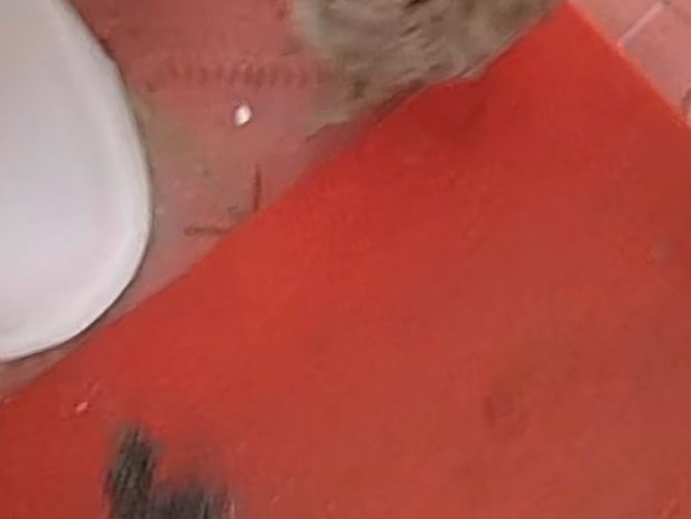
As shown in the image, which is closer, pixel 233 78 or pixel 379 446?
pixel 379 446

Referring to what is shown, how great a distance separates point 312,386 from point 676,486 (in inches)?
8.26

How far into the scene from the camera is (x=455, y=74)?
0.448 m

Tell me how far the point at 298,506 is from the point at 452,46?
260 mm

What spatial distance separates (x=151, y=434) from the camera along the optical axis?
0.477 meters

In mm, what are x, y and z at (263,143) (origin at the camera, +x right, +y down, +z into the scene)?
(-50, -72, 527)

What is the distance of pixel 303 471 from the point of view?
0.477m

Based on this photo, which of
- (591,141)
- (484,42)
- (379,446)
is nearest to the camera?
(484,42)

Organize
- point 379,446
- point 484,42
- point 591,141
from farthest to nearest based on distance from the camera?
1. point 591,141
2. point 379,446
3. point 484,42

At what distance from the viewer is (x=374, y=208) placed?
1.691 feet

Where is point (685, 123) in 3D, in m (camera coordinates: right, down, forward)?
(0.218, -0.087, 0.537)

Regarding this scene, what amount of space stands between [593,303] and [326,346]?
0.159 metres

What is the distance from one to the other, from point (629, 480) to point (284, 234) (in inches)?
9.47

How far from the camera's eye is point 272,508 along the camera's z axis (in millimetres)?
472

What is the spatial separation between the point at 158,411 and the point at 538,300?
226 mm

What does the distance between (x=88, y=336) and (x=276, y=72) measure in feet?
0.647

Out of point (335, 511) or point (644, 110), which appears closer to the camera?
point (335, 511)

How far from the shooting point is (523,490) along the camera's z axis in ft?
1.571

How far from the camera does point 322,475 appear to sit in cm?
47.8

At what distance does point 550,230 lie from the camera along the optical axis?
0.515 m

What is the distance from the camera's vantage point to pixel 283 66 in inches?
21.25

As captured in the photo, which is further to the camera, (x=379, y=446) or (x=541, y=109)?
(x=541, y=109)

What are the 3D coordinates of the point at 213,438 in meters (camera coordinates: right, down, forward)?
(-0.072, 0.098, 0.478)
